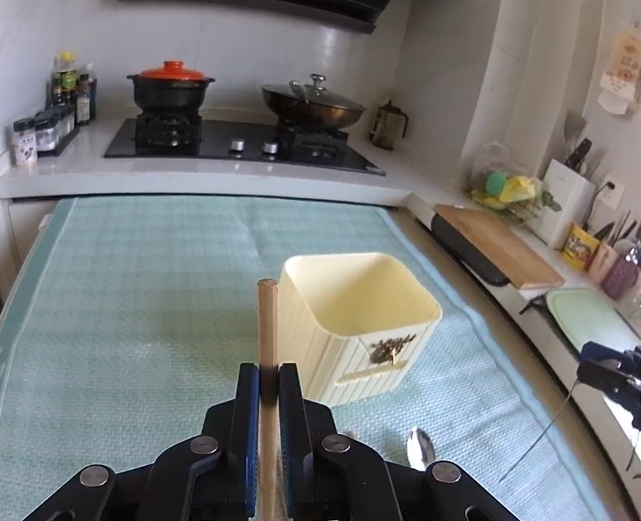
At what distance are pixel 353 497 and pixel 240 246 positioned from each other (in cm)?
58.8

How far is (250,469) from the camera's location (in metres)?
0.07

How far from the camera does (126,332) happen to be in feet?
1.29

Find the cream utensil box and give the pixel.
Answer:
[360,334]

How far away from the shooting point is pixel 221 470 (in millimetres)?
67

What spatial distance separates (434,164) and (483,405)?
0.91m

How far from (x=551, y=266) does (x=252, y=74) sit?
1117 millimetres

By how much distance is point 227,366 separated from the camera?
400 millimetres

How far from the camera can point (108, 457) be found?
0.845 feet

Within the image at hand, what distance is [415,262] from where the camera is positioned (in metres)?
0.74

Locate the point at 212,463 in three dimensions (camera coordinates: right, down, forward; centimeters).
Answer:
(-2.3, 4.5, 6.7)

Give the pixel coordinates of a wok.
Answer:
(312,106)

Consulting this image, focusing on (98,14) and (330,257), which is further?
(98,14)

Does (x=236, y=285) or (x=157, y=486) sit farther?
(x=236, y=285)

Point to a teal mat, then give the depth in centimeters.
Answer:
(153, 317), 42.7 centimeters

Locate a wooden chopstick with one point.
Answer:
(266, 322)

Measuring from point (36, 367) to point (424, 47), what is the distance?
1.45 m

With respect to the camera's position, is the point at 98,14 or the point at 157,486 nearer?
the point at 157,486

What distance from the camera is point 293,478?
6.6cm

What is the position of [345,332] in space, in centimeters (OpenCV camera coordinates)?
(3.6, 9.8, 48.7)

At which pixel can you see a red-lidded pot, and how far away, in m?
[171, 86], 0.783 m

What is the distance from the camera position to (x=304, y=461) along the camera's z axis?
0.232 feet
